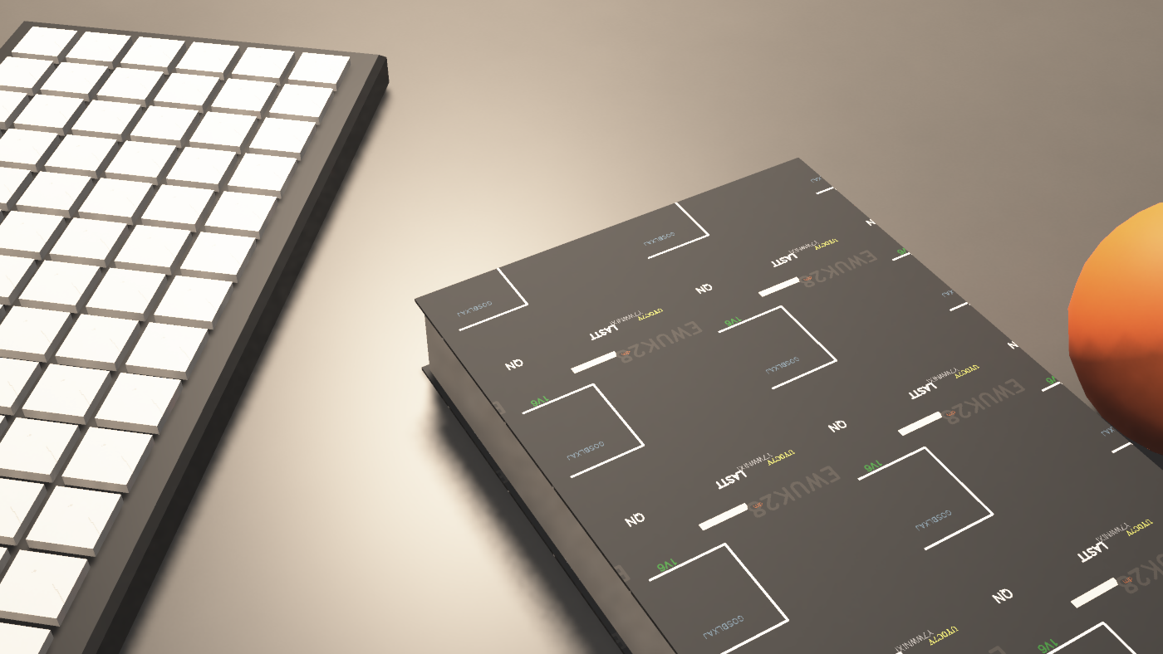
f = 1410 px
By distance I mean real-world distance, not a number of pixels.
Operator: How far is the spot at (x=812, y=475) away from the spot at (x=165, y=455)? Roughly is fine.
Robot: ~154 mm.
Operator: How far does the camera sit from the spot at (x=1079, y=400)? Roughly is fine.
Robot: ~339 mm.
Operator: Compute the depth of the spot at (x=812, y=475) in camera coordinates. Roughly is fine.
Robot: ~321 mm.
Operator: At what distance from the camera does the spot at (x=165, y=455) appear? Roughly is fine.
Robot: ~341 mm.
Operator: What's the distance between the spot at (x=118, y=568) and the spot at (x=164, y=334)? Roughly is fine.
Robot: ~73 mm.
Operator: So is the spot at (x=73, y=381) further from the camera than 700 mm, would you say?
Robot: No.
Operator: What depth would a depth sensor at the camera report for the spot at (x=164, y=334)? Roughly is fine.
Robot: ~367 mm.
